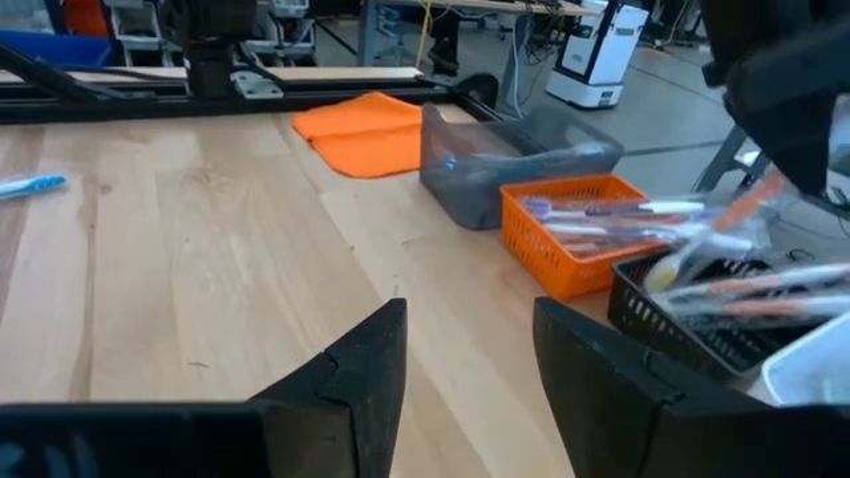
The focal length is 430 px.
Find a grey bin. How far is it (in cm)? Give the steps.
Location: (461, 181)
Opposite edges: (421, 166), (612, 169)
Apparent span = √((612 − 421)² + (169 − 166)²) = 191 px
True span ≈ 20.4 cm
Distance from the camera = focal length × true span / apparent span = 430 × 20.4 / 191 = 45.9 cm
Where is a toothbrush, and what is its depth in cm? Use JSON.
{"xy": [662, 274], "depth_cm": 34.9}
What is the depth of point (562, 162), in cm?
42.9
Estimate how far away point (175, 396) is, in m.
0.254
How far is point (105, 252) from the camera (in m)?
0.335
